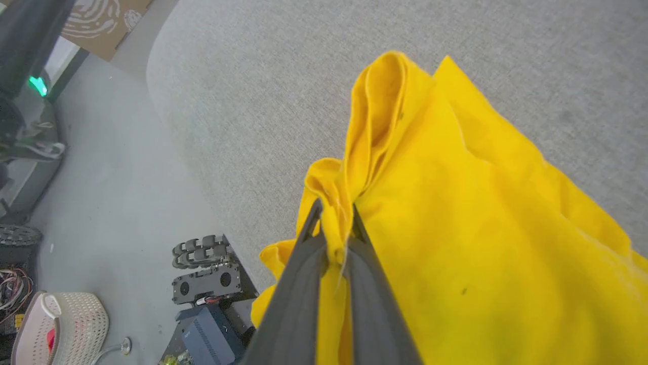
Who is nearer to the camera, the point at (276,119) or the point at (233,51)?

point at (276,119)

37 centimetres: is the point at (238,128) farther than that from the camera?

No

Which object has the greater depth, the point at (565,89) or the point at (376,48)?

point at (376,48)

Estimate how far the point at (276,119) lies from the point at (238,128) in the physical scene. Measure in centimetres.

4.1

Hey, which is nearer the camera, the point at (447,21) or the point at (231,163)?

point at (447,21)

